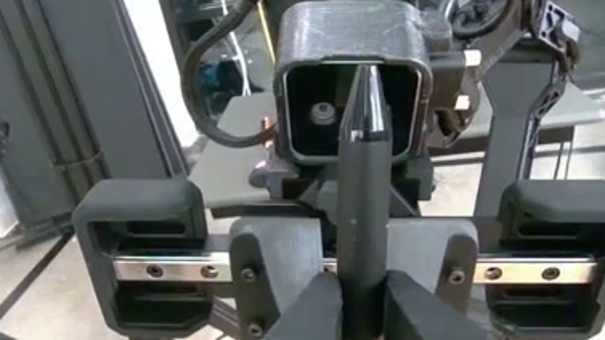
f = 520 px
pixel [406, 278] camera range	0.101 m
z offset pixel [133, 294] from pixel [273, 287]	0.048 m
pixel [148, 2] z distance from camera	3.269 m
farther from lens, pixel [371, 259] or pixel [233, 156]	Pixel [233, 156]
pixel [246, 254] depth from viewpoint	0.171 m
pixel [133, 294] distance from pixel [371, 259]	0.144 m
